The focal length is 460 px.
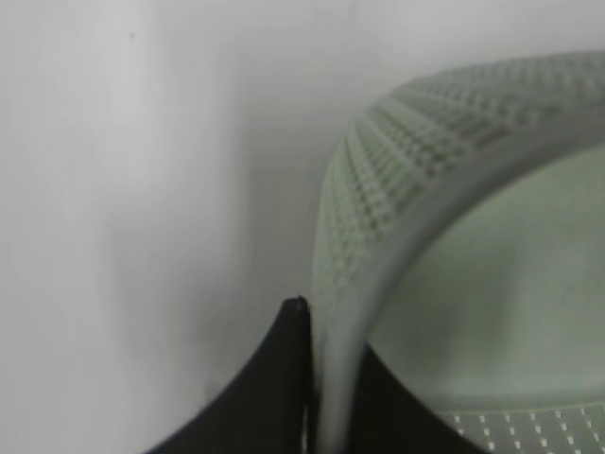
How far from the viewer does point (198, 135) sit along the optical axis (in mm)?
168

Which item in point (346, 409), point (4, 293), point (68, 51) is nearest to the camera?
point (346, 409)

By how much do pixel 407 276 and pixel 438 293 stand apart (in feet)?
0.05

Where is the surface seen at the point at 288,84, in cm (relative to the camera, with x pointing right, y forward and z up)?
(-0.5, 16.8, 4.6)

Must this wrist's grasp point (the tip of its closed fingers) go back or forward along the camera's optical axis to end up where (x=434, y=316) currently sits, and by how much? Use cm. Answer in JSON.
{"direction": "forward", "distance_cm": 5.0}

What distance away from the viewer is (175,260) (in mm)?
181

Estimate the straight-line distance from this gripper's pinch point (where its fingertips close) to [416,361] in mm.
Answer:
73

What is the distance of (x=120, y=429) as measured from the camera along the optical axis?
0.20 metres

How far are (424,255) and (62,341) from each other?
0.14 meters

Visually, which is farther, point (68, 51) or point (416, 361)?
point (416, 361)

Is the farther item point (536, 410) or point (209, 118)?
point (536, 410)

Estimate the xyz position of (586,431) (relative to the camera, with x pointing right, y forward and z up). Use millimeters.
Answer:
(112, 184, -87)

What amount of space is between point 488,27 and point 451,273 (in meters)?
0.09

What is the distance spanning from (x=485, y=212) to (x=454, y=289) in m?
0.03

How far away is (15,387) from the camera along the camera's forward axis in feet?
0.61

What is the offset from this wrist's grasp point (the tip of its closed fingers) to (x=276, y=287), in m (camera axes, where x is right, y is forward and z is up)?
(-0.013, 0.071, 0.001)

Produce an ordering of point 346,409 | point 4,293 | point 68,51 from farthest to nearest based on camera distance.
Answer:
point 4,293, point 68,51, point 346,409

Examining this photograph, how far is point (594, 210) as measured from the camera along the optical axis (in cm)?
16.0

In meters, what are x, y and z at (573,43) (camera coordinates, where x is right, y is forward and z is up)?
(0.103, 0.179, 0.064)

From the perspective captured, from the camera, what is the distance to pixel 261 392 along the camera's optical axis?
77 mm

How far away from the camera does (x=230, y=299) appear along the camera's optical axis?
19.0 cm

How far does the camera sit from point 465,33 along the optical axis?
0.565ft

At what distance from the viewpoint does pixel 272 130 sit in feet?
0.56

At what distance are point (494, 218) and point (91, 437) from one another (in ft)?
0.61

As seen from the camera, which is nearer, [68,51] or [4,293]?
[68,51]

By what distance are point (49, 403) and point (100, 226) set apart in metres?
0.08

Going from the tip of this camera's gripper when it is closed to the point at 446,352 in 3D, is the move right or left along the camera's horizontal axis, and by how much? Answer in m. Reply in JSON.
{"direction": "right", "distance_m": 0.052}
